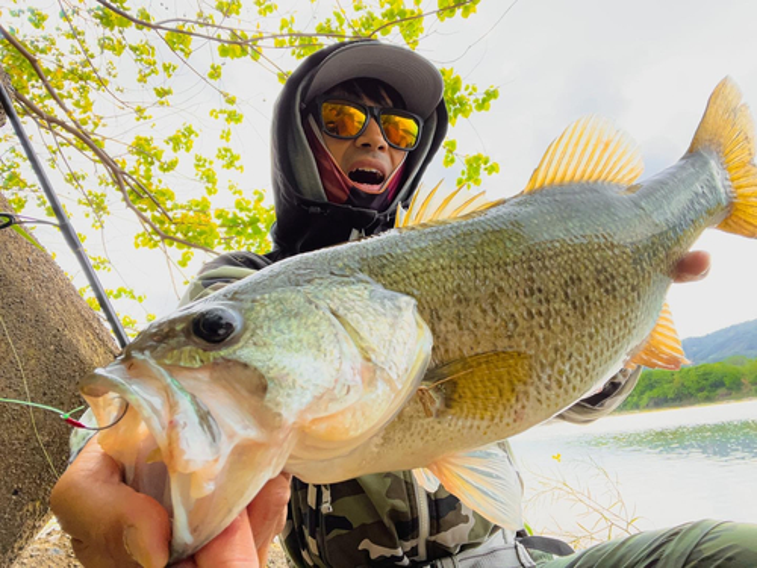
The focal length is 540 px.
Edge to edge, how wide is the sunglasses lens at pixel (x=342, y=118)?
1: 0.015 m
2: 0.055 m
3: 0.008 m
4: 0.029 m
2
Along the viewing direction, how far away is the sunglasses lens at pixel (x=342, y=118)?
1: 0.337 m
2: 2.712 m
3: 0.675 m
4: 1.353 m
3
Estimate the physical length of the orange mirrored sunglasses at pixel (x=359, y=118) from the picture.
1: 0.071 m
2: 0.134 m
2
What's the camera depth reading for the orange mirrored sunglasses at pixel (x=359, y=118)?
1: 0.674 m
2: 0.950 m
1
